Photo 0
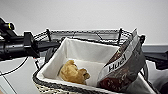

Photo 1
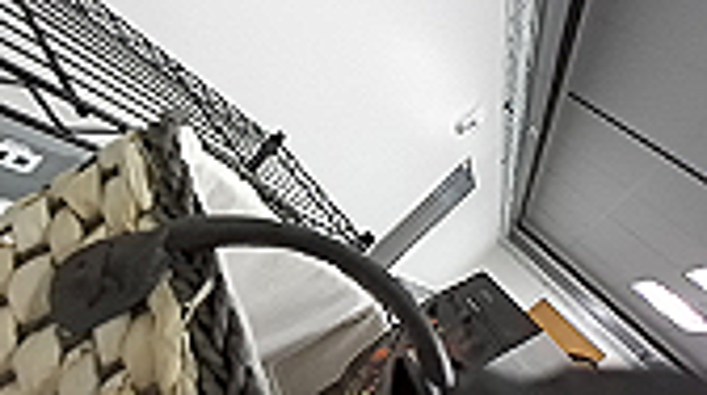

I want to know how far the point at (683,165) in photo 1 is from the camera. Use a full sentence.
The estimated depth of the point at (683,165) in photo 1 from the camera is 162.2 centimetres.

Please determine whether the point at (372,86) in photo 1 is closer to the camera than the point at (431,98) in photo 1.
Yes

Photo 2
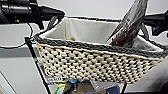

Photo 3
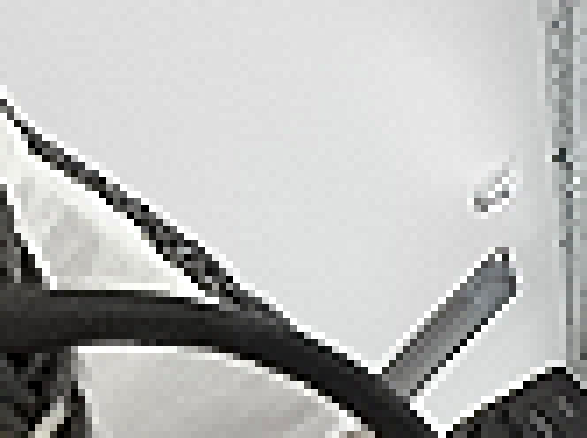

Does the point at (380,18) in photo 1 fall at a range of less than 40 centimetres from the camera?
No

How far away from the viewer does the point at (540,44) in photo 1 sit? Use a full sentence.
The point at (540,44) in photo 1 has a depth from the camera of 128.9 centimetres.

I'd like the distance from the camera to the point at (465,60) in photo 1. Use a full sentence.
The range from the camera to the point at (465,60) in photo 1 is 114.5 centimetres.

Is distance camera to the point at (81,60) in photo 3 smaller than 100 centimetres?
Yes

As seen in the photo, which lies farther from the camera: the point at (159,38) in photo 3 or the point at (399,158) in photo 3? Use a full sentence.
Checking the point at (159,38) in photo 3 against the point at (399,158) in photo 3, the farther from the camera turns out to be the point at (399,158) in photo 3.

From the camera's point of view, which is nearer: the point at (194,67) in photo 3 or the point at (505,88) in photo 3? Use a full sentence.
Checking the point at (194,67) in photo 3 against the point at (505,88) in photo 3, the one with less depth is the point at (194,67) in photo 3.

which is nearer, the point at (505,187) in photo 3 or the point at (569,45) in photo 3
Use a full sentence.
In the depth comparison of the point at (505,187) in photo 3 and the point at (569,45) in photo 3, the closer one is the point at (569,45) in photo 3.

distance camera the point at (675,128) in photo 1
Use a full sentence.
The distance between the lens and the point at (675,128) in photo 1 is 153.0 centimetres.

